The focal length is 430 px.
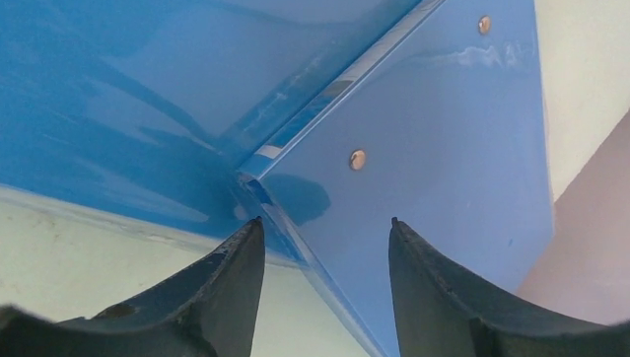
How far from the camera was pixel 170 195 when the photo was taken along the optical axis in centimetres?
14.0

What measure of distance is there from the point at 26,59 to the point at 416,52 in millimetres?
130

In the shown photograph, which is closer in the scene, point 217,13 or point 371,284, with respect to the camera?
point 217,13

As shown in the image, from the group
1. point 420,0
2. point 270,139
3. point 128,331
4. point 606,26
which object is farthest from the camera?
point 606,26

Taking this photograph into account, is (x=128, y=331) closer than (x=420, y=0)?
Yes

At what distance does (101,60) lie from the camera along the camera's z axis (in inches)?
4.59

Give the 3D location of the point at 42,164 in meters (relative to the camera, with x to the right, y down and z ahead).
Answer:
(-0.073, -0.004, 0.116)

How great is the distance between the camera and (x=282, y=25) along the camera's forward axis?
147 millimetres

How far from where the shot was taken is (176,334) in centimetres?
6.3

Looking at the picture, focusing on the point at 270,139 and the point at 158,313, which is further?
the point at 270,139

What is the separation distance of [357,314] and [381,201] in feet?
0.177

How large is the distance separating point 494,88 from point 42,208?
7.66 inches

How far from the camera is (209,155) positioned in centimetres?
14.4

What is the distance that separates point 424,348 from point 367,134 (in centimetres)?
9.2

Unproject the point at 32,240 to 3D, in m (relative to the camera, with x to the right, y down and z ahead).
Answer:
(-0.083, 0.018, 0.126)

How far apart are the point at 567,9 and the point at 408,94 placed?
16.9cm

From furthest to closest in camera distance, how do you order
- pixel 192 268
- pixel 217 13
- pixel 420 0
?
1. pixel 420 0
2. pixel 217 13
3. pixel 192 268

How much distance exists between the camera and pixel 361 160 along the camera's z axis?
0.166 m

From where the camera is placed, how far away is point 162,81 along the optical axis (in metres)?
0.128

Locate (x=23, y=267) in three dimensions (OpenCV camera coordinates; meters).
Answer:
(-0.085, 0.026, 0.126)

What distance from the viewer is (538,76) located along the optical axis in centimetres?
23.0

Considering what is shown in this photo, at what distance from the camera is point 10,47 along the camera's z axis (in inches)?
4.09

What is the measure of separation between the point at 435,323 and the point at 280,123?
0.096 metres
